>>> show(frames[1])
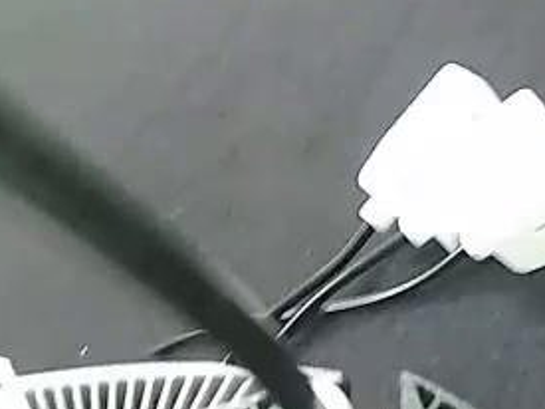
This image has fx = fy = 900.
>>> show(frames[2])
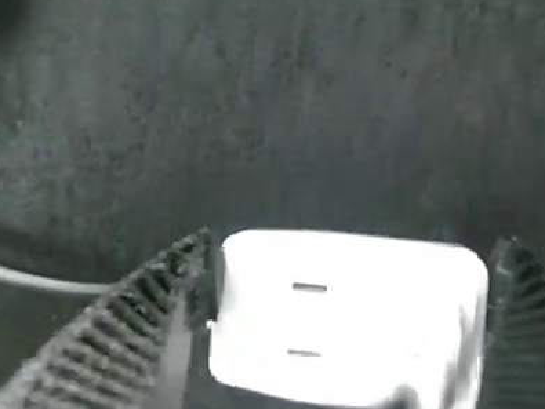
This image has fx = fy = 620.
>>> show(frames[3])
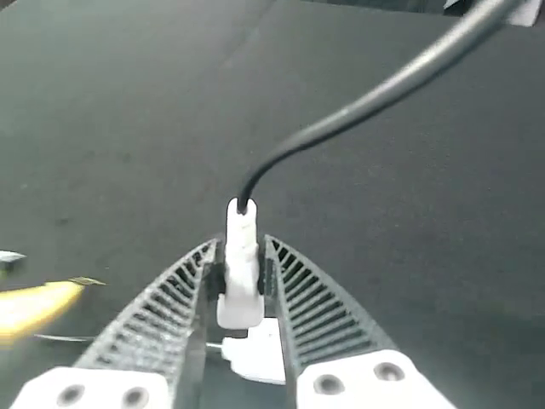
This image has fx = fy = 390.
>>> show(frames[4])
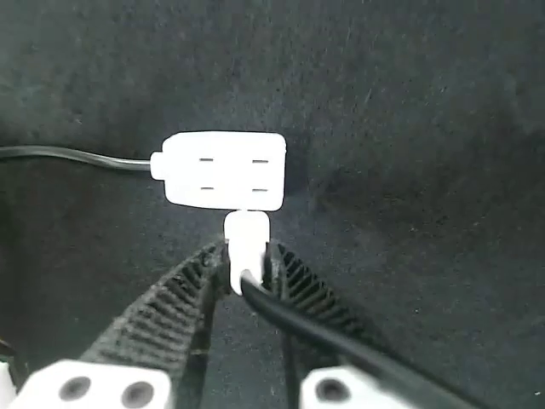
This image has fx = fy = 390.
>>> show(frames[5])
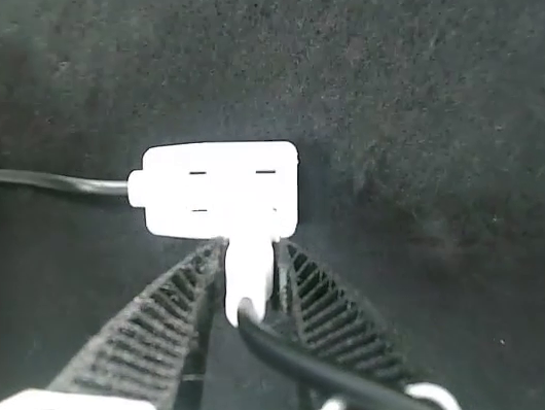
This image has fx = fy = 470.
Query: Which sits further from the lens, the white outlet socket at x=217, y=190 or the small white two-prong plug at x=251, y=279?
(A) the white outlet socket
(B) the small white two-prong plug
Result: (A) the white outlet socket
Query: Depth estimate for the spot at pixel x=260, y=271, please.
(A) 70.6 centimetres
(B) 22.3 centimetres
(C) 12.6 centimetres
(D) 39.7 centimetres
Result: (C) 12.6 centimetres
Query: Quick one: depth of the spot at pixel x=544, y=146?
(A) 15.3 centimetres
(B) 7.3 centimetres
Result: (A) 15.3 centimetres
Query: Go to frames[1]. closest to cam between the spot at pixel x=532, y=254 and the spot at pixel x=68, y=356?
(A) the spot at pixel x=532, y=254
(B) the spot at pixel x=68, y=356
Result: (A) the spot at pixel x=532, y=254
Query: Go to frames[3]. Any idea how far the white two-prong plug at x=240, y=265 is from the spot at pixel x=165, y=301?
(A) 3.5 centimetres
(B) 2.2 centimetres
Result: (A) 3.5 centimetres
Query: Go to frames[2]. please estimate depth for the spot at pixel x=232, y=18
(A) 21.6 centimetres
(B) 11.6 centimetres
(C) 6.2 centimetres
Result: (B) 11.6 centimetres
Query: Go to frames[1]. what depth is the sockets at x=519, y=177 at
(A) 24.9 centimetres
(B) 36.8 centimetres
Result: (A) 24.9 centimetres
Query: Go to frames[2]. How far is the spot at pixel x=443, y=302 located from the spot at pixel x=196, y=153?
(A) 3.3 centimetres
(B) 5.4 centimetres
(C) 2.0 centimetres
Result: (B) 5.4 centimetres
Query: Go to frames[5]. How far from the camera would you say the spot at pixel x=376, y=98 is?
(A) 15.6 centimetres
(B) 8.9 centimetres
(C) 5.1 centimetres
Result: (A) 15.6 centimetres
